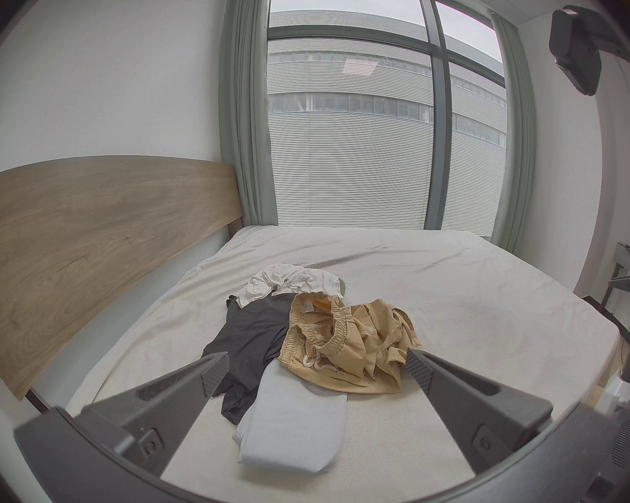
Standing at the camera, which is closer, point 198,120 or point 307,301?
point 307,301

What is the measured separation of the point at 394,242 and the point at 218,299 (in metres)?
0.986

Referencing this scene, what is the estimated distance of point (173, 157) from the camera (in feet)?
2.058

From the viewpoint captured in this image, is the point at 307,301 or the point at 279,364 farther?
the point at 307,301

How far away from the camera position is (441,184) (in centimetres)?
132.4

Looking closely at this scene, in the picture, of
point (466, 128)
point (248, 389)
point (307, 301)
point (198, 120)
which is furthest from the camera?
point (466, 128)

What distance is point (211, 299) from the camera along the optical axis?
54.0 cm

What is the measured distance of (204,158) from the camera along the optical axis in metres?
0.981

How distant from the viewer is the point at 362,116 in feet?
4.167

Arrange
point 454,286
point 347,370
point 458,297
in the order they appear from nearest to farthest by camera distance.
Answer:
point 347,370, point 458,297, point 454,286

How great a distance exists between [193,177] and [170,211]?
0.243 m

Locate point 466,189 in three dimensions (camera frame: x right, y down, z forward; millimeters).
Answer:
(1324, -559, 1343)

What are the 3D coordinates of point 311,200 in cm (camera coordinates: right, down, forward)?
(-2.6, -40.6, 148.5)

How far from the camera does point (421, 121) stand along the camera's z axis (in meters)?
1.267

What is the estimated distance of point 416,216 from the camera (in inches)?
60.77

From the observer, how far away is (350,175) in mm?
1425

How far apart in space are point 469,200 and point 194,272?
2064 mm

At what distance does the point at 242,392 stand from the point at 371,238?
42.02 inches

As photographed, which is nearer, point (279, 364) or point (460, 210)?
point (279, 364)

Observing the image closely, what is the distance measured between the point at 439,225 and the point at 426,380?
1748mm

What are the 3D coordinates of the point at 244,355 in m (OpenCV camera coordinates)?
(-0.137, 0.203, 0.324)

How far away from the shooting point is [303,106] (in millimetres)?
1244

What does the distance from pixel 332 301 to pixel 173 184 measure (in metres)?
0.763
